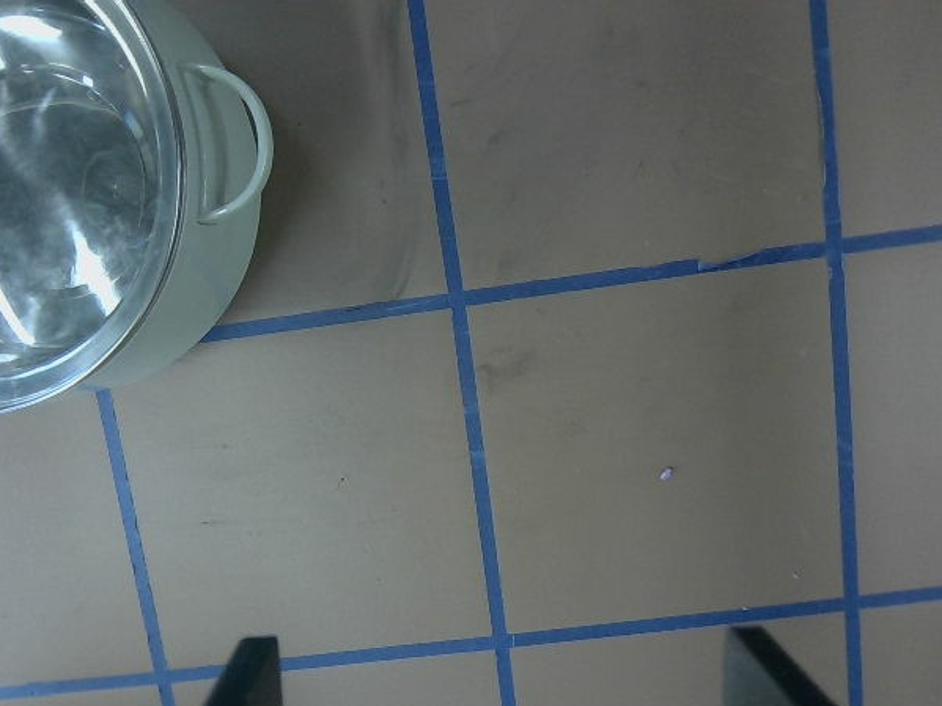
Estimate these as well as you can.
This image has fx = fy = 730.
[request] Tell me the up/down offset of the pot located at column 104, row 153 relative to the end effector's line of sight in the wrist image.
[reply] Up: 16 cm.
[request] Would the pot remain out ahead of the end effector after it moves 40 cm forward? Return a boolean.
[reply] False
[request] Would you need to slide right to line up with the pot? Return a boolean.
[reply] False
